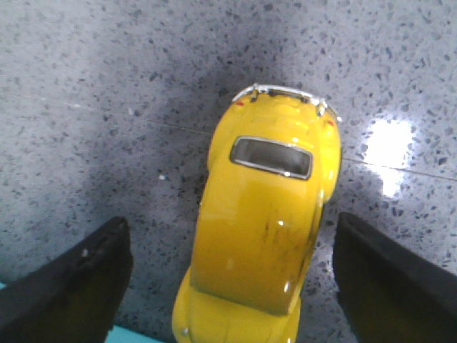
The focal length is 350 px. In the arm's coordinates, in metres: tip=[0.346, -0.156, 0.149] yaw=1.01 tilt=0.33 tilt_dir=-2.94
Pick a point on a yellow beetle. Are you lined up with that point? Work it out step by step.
Yellow beetle: at (260, 222)
Spot straight below the gripper: (227, 257)
Offset right in the picture ≈ 0.011 m
Offset up in the picture ≈ 0.015 m
Picture right, in the arm's axes = (cos(yaw), sin(yaw)) = (cos(1.01), sin(1.01)) = (0.532, 0.847)
Picture up, in the arm's axes = (-sin(yaw), cos(yaw)) = (-0.847, 0.532)
Move = offset right × picture right + offset up × picture up = 0.011 × (0.532, 0.847) + 0.015 × (-0.847, 0.532) = (-0.007, 0.017) m
New position = tip + move = (0.346, -0.156) + (-0.007, 0.017) = (0.339, -0.139) m
Length of the move = √((-0.007)² + 0.017²) = 0.018 m
Lined up (within 0.02 m)? 0.018 < 0.02, so yes
